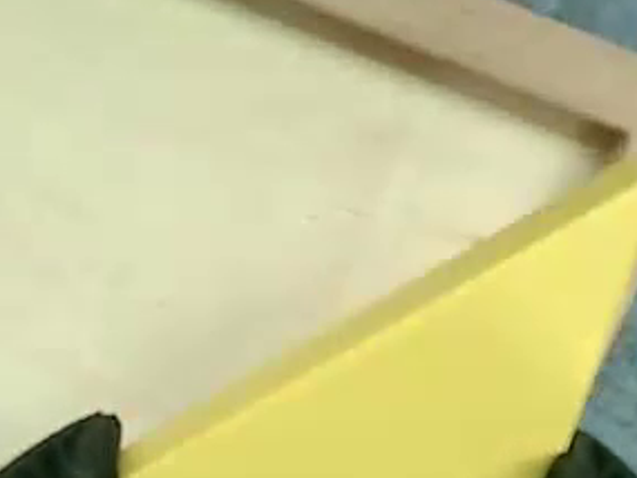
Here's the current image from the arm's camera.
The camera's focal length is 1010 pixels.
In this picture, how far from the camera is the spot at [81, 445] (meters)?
0.112 meters
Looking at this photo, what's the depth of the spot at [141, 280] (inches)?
5.8 inches
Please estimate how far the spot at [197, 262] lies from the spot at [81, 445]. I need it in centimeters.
4.0 centimeters
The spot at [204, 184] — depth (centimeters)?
14.4 centimeters
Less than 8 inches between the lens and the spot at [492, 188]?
Yes
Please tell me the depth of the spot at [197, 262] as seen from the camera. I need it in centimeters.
14.6 centimeters
